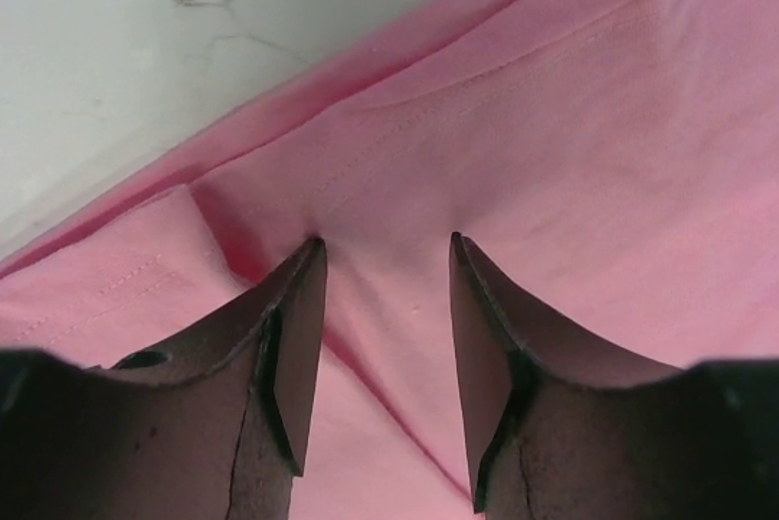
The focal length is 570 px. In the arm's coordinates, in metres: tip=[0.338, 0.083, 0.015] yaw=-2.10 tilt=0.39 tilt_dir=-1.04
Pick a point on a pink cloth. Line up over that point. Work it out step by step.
Pink cloth: pixel (614, 123)
Going straight down, the gripper lands at: (382, 245)
Gap right in the image ~ 0.061 m
Gap up in the image ~ 0.031 m
Image right, in the arm's axes = (cos(yaw), sin(yaw)) = (cos(-2.10), sin(-2.10)) = (-0.505, -0.863)
Image up, in the arm's axes = (-sin(yaw), cos(yaw)) = (0.863, -0.505)
Move = gap right * image right + gap up * image up = 0.061 * (-0.505, -0.863) + 0.031 * (0.863, -0.505) = (-0.004, -0.068) m
New position = tip + move = (0.338, 0.083) + (-0.004, -0.068) = (0.334, 0.015) m
Distance to move = sqrt((-0.004)**2 + (-0.068)**2) = 0.068 m
Already lined up (within 0.02 m)? 0.068 >= 0.02, so no
